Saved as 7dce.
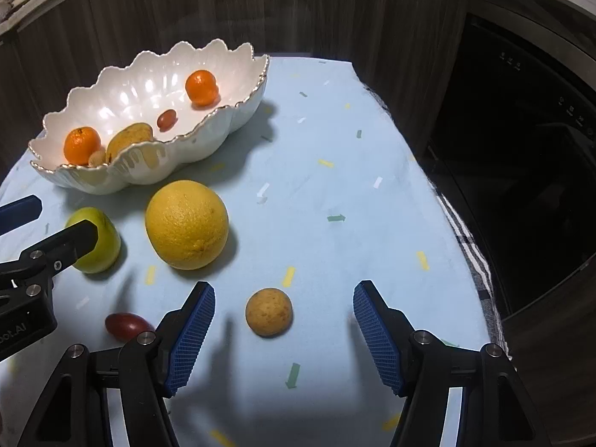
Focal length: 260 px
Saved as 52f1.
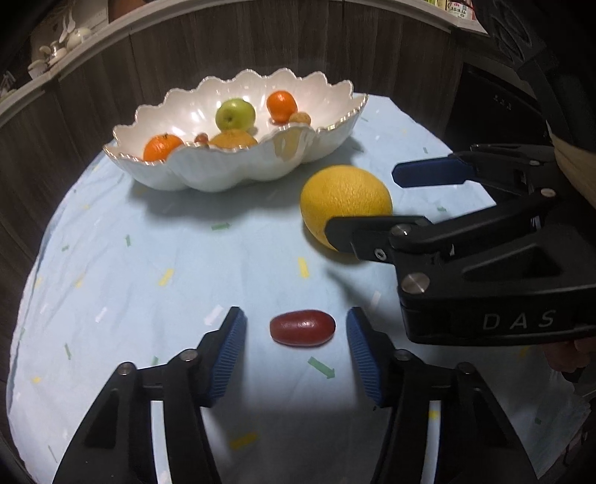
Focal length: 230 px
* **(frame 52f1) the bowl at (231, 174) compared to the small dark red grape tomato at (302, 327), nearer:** small dark red grape tomato
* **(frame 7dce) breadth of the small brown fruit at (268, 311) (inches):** 1.1
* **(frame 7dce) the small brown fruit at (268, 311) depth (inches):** 5.2
